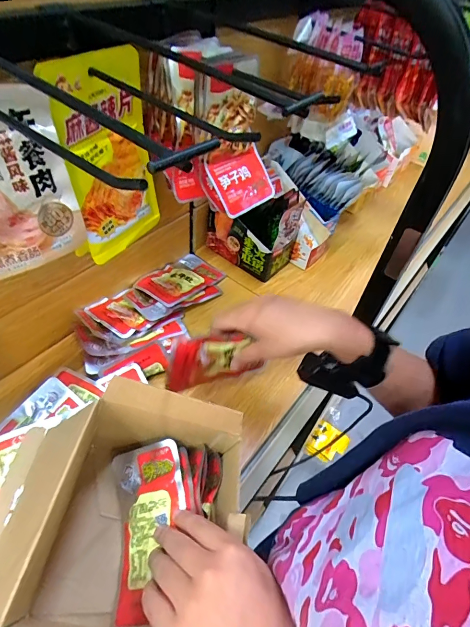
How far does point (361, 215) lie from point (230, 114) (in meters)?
0.517

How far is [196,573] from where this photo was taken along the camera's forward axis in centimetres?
25.3

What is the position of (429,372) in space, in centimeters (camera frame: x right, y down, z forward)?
(19.4, 5.9, 36.5)

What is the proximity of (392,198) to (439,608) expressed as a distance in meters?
0.885

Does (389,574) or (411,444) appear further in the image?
(411,444)

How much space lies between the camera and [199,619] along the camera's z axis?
234 mm

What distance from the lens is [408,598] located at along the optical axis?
17.2 centimetres

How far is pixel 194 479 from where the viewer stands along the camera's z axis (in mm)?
341

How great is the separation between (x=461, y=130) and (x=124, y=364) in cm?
43.6

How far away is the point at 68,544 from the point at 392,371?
1.170 feet

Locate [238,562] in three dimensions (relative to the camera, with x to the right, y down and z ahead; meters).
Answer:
(0.002, 0.171, 0.252)

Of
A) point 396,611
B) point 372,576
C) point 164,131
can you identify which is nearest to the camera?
point 396,611

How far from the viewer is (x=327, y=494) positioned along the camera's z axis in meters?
0.345

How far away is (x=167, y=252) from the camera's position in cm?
65.8

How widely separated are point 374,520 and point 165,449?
0.203 m

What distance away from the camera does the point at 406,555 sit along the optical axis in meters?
0.187

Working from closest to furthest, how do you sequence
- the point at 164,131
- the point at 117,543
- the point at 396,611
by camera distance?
the point at 396,611 < the point at 117,543 < the point at 164,131

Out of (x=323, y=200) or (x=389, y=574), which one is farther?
(x=323, y=200)

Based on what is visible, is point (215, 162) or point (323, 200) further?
point (323, 200)

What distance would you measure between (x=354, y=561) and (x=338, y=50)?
0.612 meters

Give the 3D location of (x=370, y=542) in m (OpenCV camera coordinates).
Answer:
(0.078, 0.131, 0.210)

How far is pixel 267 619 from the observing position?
0.237m

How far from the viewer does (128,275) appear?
61.4 centimetres
